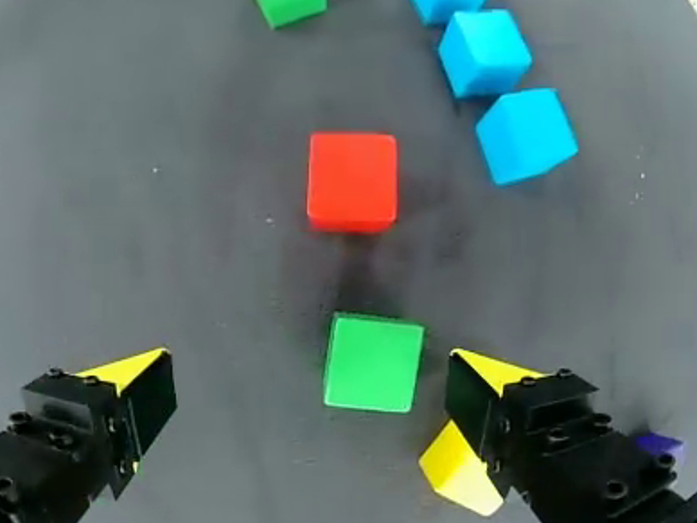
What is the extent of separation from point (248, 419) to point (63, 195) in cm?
13.9

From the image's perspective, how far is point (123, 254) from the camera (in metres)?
0.146

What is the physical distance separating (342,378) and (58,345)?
0.458 ft

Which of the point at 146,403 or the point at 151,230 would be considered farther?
the point at 151,230

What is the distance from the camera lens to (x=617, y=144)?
0.510ft

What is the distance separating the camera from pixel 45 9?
15.6cm

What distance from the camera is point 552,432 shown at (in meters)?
0.062

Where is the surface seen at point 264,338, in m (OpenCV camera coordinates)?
(-0.032, 0.031, 0.145)

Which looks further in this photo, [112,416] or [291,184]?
[291,184]

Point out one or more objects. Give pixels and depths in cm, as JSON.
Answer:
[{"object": "green cube", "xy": [376, 363], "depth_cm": 11.5}, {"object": "yellow cube", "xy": [457, 468], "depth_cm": 11.4}]

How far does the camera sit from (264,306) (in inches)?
5.76

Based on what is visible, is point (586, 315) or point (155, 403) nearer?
point (155, 403)

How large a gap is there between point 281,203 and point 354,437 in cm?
10.0

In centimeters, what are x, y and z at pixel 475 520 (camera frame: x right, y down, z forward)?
(6.0, 12.2, 14.0)

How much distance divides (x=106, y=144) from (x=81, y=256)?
5.5 cm

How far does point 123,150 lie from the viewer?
0.492ft

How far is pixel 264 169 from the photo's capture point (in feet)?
0.494

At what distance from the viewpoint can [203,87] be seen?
15.3cm
